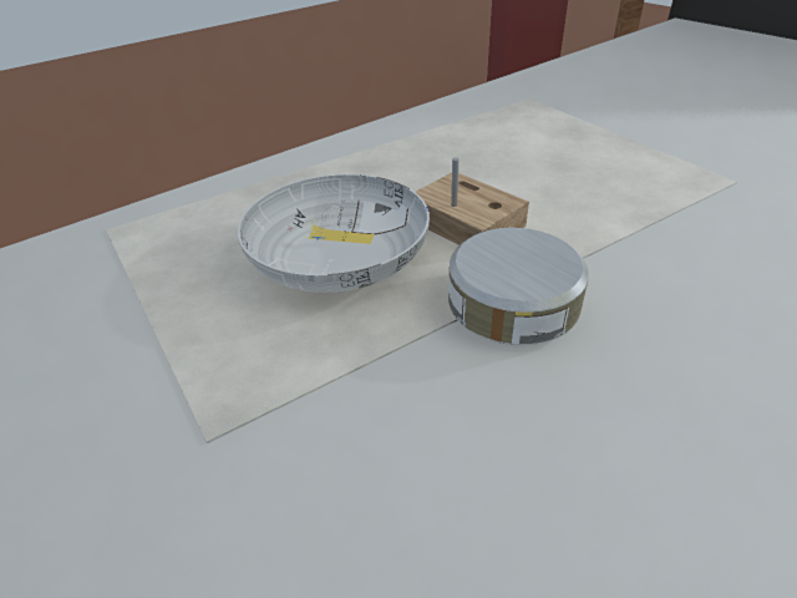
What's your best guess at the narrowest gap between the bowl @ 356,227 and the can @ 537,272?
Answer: 0.9 inches
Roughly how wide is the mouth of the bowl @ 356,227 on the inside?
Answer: 5.1 inches
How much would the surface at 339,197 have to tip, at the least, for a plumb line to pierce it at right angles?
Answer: 51 degrees
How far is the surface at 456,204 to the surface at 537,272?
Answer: 4.3 inches
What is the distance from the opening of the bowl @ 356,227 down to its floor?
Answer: 1.3 inches
